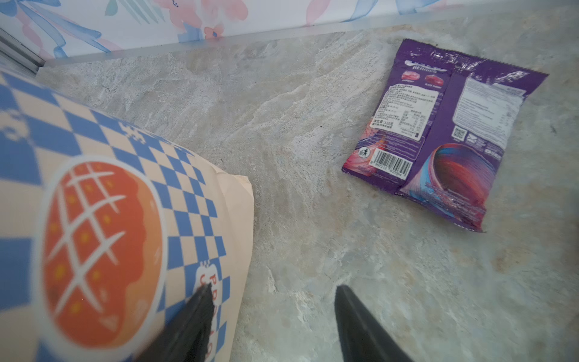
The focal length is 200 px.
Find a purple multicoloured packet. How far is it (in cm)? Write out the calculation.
Pixel: (429, 151)
Edge pixels: (412, 199), (472, 56)
Size in the image = sqrt((472 - 412)**2 + (199 - 56)**2) = 155 px
Physical size ~ 16.9 cm
Depth = focal length * physical size / size in the image = 200 * 16.9 / 155 = 21.8 cm
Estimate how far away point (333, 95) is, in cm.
26.8
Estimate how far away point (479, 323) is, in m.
0.175
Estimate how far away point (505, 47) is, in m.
0.245
